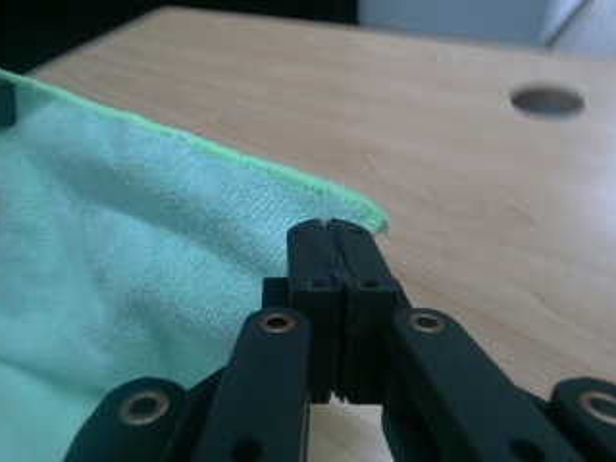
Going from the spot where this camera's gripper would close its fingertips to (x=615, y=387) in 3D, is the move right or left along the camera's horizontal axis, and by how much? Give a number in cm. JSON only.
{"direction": "right", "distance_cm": 3.8}

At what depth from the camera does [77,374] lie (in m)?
0.198

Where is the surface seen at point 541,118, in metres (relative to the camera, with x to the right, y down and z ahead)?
(0.168, -0.081, 0.308)

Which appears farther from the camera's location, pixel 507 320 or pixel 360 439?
pixel 507 320

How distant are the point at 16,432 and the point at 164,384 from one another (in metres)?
0.187

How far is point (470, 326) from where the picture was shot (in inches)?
7.84

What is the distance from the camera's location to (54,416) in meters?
0.189

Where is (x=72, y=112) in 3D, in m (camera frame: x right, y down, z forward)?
(-0.111, -0.056, 0.191)

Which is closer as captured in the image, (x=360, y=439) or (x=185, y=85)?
(x=360, y=439)

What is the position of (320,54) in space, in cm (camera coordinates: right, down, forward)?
(1.3, -18.2, 43.3)

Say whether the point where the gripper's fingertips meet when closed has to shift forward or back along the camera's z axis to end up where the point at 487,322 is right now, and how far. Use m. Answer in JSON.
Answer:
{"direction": "forward", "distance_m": 0.087}

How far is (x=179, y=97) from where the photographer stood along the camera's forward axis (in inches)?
16.03

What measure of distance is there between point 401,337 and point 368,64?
14.97 inches

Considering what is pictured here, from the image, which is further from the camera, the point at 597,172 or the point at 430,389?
the point at 597,172

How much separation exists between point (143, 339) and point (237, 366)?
0.143 meters

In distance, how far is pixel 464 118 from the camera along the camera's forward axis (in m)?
0.319

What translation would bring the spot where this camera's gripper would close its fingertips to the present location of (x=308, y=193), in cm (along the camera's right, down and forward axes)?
(-0.4, -1.9, 2.6)

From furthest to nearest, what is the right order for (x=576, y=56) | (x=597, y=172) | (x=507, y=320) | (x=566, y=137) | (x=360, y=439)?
(x=576, y=56)
(x=566, y=137)
(x=597, y=172)
(x=507, y=320)
(x=360, y=439)

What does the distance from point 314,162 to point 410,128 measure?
0.262ft

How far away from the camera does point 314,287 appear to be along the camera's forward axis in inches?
3.01

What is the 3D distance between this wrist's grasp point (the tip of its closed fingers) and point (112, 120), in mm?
127

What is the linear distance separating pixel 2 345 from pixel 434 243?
0.240 meters

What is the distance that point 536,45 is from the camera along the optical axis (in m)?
1.498

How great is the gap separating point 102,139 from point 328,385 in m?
0.156

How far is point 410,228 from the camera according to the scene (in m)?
0.247

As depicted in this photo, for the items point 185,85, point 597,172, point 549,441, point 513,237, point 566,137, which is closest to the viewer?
point 549,441

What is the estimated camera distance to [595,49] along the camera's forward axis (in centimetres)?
159.8
